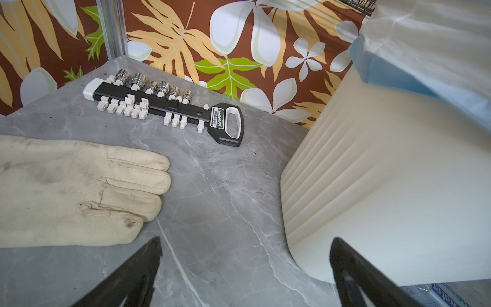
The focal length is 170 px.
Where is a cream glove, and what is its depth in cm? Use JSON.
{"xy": [79, 191], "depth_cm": 21.7}
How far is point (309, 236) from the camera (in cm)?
22.4
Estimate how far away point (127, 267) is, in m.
0.071
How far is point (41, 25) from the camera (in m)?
0.305
